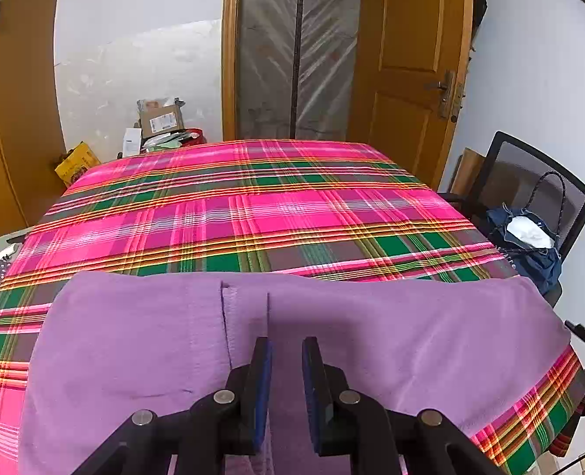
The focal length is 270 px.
The point at (x=480, y=212) has a depth from the camera of 771 mm.
Along the camera's viewing axis, the purple fleece garment at (x=137, y=343) is 164 mm out.
The range from the camera to the point at (x=339, y=358) is 177 mm.
The wooden door at (x=403, y=77) has a depth from the camera of 975 mm.
